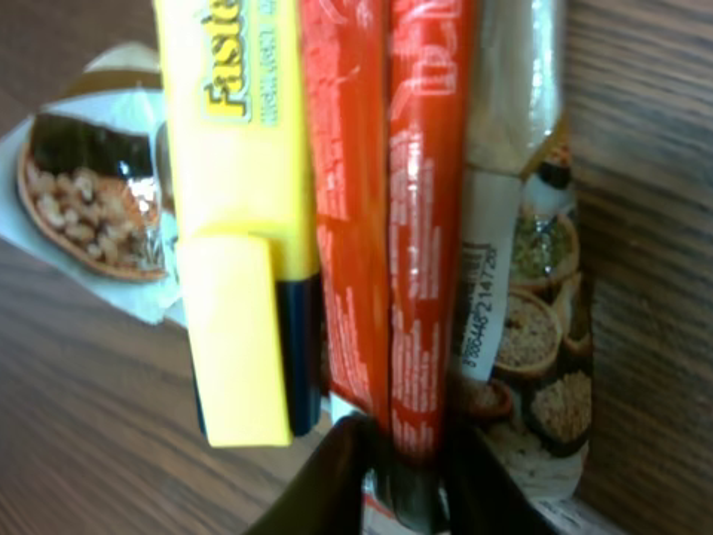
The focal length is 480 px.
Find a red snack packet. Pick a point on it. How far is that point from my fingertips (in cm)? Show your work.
Where the fingertips would meet: at (409, 442), depth ≈ 9.5 cm
Red snack packet: at (432, 30), depth ≈ 6.2 cm
Ahead = object depth - fingertip depth = 6.2 - 9.5 = -3.3 cm
Right of the fingertips ≈ 0.3 cm
Down from the fingertips ≈ -6.5 cm
Distance = √(ahead² + right² + down²) = √((-3.3)² + 0.3² + (-6.5)²) = 7.3 cm
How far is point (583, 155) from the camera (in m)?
0.10
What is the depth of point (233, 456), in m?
0.14
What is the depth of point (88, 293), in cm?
17.1
